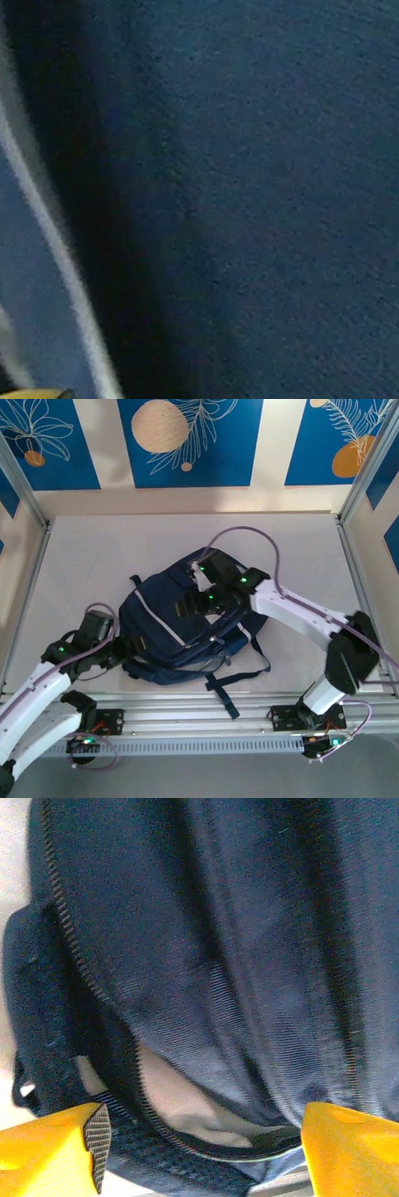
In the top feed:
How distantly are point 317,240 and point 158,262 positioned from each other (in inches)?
1.61

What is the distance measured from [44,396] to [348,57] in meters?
0.078

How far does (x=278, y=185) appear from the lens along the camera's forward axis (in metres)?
0.148

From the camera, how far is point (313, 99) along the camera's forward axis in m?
0.140

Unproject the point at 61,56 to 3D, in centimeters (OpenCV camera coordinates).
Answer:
(-3.1, -3.3, 17.7)

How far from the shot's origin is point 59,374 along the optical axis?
7.23 inches

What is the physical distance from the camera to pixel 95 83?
6.82 inches

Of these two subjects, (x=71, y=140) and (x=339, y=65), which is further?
(x=71, y=140)

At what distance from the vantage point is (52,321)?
17.8 centimetres

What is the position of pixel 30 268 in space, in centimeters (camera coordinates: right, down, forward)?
(-3.8, 1.5, 17.9)

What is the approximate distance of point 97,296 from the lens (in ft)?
0.591

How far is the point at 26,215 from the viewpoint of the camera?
172 mm

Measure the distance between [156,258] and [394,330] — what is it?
0.184ft

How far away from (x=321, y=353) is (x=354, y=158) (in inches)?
1.53

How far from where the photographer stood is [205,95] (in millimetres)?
154

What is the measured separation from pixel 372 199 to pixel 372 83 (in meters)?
0.021

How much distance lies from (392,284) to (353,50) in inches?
1.68

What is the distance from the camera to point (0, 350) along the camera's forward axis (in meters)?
0.284

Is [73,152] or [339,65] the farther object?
[73,152]

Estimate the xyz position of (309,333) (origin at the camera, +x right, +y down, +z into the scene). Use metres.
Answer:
(0.021, 0.026, 0.150)
